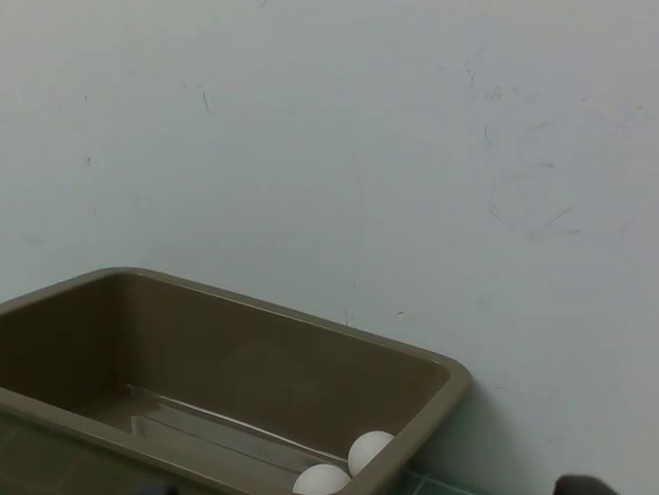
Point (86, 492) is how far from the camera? about 52.5 cm
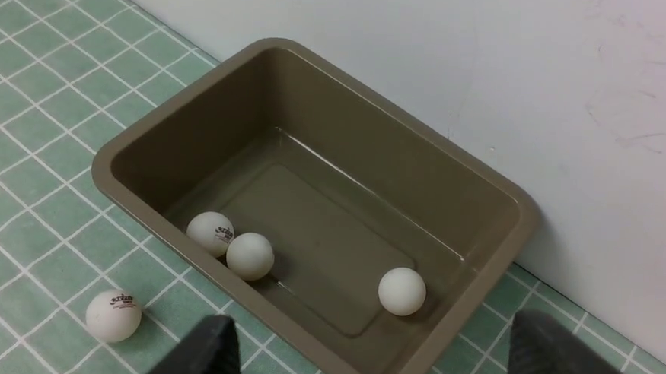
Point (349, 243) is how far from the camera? about 62.5 cm
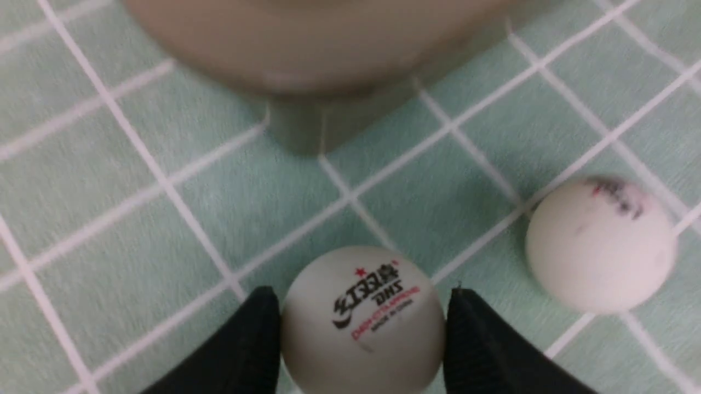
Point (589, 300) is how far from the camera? about 14.1 cm
